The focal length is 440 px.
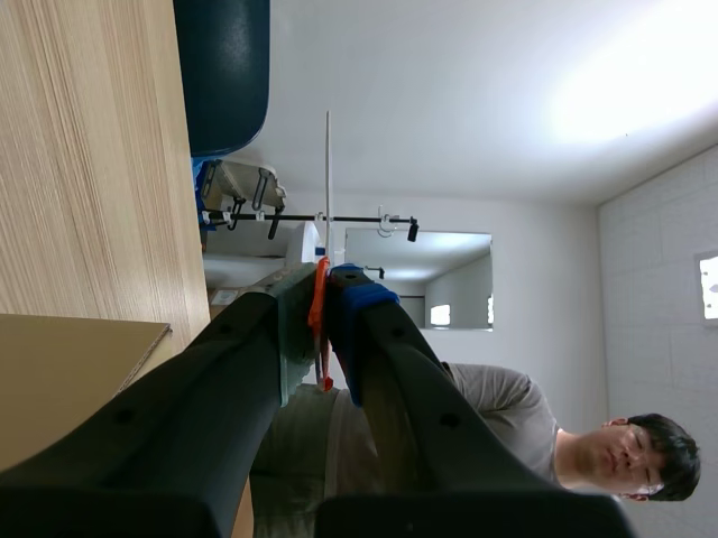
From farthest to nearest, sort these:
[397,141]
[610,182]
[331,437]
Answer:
[610,182], [397,141], [331,437]

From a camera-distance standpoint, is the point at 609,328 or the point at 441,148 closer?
the point at 441,148

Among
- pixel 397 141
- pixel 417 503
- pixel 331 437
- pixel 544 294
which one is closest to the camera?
pixel 417 503

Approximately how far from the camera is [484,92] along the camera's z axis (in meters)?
1.476

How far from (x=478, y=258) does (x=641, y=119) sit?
117.7cm

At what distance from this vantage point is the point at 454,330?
95.66 inches

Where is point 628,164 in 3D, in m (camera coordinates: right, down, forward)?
(1.180, -0.458, 1.947)

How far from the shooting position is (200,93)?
502mm

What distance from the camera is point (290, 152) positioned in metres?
1.991

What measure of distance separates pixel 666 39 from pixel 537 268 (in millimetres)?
1419

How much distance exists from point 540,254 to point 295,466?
6.235ft

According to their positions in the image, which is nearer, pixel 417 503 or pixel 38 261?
pixel 417 503

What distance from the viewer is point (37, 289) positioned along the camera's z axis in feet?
0.826

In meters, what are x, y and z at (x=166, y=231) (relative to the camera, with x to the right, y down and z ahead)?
(-0.197, -0.034, 0.432)

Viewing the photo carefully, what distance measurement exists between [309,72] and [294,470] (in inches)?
46.19

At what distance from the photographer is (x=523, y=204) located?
98.10 inches

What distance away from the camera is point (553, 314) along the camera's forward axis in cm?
242.2

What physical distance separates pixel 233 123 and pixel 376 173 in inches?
66.59

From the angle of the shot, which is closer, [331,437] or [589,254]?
[331,437]

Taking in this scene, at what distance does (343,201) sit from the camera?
8.198 feet

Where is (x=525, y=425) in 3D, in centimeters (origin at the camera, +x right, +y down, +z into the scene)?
(34.2, 34.1, 93.1)

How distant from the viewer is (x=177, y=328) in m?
0.473

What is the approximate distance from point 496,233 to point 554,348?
27.82 inches
